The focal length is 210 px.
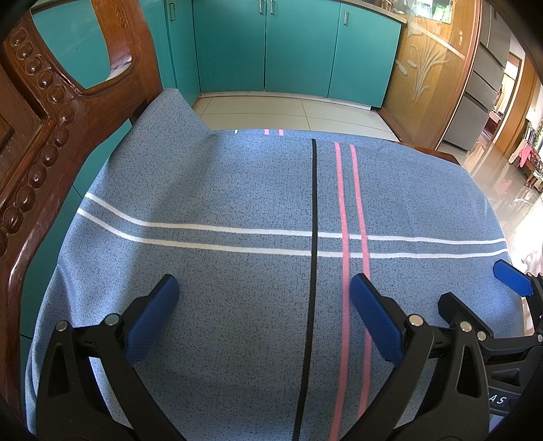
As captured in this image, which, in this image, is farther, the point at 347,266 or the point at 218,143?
the point at 218,143

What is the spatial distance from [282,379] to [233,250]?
0.263 feet

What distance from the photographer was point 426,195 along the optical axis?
0.147 metres

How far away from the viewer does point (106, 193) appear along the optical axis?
0.119 metres

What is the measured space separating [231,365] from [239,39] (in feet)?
4.532

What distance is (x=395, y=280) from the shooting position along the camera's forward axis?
11.2 centimetres

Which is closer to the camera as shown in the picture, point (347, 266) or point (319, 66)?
point (347, 266)

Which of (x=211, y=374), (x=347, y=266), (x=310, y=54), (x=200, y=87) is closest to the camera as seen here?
(x=211, y=374)

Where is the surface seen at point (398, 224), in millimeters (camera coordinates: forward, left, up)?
(135, -103, -5)

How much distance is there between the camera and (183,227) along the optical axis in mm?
135

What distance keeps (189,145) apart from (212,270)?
4.69 inches

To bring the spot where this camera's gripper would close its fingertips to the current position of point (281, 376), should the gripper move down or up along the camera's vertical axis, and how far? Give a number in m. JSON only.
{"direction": "down", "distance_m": 0.046}

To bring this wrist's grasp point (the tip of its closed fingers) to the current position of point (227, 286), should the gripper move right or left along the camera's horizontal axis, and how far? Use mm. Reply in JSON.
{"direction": "left", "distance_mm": 20}

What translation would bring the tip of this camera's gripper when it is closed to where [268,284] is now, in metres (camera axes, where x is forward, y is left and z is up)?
(-0.018, -0.003, -0.002)

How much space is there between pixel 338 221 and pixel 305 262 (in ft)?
0.132

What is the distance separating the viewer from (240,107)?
112.5cm

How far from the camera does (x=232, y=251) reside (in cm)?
12.4

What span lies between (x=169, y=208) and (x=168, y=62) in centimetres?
94.5

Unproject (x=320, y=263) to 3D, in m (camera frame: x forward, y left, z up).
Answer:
(0.120, -0.034, -0.027)

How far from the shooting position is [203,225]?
5.31 inches

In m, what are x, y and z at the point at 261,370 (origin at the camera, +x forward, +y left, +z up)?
(0.085, 0.001, -0.077)

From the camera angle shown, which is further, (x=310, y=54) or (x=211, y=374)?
(x=310, y=54)

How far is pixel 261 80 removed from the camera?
1129 millimetres

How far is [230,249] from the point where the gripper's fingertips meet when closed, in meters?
0.026

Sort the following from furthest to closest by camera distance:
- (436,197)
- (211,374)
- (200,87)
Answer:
(200,87) → (436,197) → (211,374)

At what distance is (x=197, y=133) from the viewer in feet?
0.584

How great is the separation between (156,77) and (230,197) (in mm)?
141
